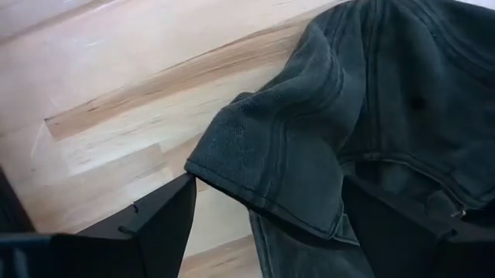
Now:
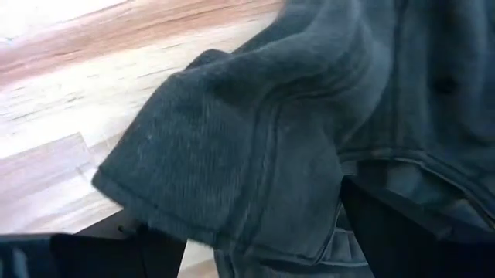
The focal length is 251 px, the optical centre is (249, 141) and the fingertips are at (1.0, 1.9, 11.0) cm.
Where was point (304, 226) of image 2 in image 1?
[316, 202]
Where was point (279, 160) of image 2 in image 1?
[288, 152]
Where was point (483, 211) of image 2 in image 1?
[453, 197]
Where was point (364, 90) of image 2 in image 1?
[344, 109]
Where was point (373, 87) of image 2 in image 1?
[350, 107]
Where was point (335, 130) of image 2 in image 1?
[331, 139]
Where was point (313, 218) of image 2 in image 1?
[323, 199]
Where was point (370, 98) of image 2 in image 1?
[349, 114]
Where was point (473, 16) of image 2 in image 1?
[430, 53]
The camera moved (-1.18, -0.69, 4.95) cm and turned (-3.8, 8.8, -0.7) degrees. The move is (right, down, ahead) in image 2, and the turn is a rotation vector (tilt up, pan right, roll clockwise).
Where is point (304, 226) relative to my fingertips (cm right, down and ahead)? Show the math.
Same point in image 1: (316, 202)
Lens distortion: small
Corrected for the turn = (316, 202) rotated by (3.8, -8.8, 0.7) degrees = (275, 184)
Disparity in y = 184 − 226 = -42 px
Pixels from centre = 184 − 141 = 43 px
Depth = (focal length × move down − pixels from centre × move ahead) / disparity = (251 × (-0.69) − 43 × 4.95) / (-42) = (-173.19 − 212.85) / (-42) = -386.04 / (-42) = 9.2 cm
Right of the camera = (x − centre x) × depth / focal length = (304 − 249) × 9.2 / 251 = 2.0 cm
Down from the camera = (y − centre y) × depth / focal length = (226 − 141) × 9.2 / 251 = 3.1 cm
From the fingertips = (right, down, depth) − fingertips = (2.0, 3.1, 9.2) − (1.0, 1.9, 11.0) = (1.0, 1.2, -1.8) cm
If I closed now, would that point be between the fingertips? yes
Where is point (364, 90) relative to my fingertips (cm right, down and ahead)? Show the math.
Same point in image 1: (344, 109)
Lens distortion: small
Corrected for the turn = (344, 109) rotated by (3.8, -8.8, 0.7) degrees = (303, 95)
Disparity in x = 303 − 364 = -61 px
Pixels from centre = 303 − 249 = 54 px
Depth = (focal length × move right − pixels from centre × move ahead) / disparity = (251 × (-1.18) − 54 × 4.95) / (-61) = (-296.18 − 267.3) / (-61) = -563.48 / (-61) = 9.2 cm
Right of the camera = (x − centre x) × depth / focal length = (364 − 249) × 9.2 / 251 = 4.2 cm
Down from the camera = (y − centre y) × depth / focal length = (90 − 141) × 9.2 / 251 = -1.9 cm
From the fingertips = (right, down, depth) − fingertips = (4.2, -1.9, 9.2) − (1.0, 1.9, 11.0) = (3.2, -3.8, -1.8) cm
If I closed now, would that point be between the fingertips? no
